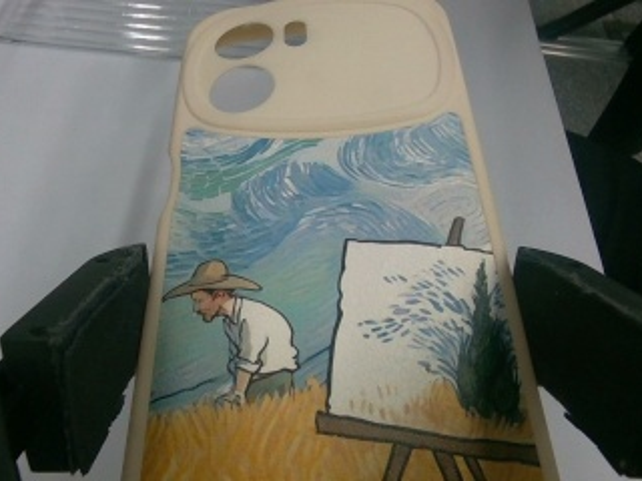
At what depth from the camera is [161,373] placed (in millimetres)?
74

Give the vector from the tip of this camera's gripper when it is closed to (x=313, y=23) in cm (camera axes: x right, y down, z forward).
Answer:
(-0.4, -6.8, 0.7)

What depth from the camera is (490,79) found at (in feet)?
1.011

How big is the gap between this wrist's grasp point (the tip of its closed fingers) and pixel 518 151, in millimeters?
217

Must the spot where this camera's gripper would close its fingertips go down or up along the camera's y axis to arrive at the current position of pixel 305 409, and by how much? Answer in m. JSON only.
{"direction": "down", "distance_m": 0.021}

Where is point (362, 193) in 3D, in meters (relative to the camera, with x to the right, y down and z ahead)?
(0.008, -0.010, 0.092)

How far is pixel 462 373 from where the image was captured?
7.7cm

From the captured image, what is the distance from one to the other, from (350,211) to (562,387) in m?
0.048

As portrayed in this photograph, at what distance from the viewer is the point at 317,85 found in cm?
10.7

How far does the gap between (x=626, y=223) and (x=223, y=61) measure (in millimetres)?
324

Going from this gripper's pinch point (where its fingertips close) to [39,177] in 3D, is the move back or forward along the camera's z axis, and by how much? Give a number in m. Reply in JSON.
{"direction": "forward", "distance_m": 0.111}

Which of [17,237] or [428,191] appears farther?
[17,237]

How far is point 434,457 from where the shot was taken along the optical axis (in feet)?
0.234

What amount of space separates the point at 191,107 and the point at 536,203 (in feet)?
0.739

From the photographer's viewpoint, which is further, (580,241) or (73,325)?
(580,241)

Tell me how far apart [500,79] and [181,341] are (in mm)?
306

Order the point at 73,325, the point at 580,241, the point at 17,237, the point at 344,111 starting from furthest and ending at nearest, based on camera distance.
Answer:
the point at 580,241
the point at 17,237
the point at 344,111
the point at 73,325

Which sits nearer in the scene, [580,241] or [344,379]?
[344,379]

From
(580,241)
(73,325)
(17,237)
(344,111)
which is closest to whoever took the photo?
(73,325)

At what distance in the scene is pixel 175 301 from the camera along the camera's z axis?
80 millimetres

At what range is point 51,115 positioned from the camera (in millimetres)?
244

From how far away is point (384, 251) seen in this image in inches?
3.39

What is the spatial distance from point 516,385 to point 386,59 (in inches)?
3.18

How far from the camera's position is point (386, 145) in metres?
0.098

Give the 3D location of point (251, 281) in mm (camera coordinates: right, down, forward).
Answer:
(-13, 8, 82)

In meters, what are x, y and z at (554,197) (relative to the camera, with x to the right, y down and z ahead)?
(0.139, -0.026, 0.268)
